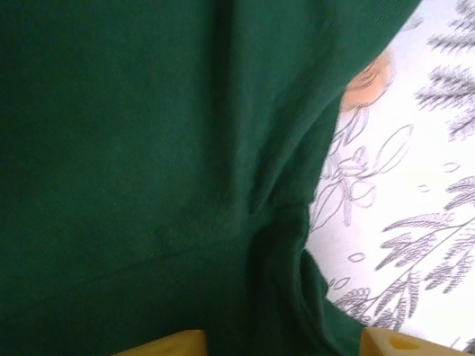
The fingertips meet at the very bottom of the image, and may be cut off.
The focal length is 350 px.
Compute the displacement from the fingertips to the green cloth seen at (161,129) in the end-effector frame. (Unit: centimeters) Roughly is fine.
left: 3 cm, up: 5 cm, forward: 3 cm
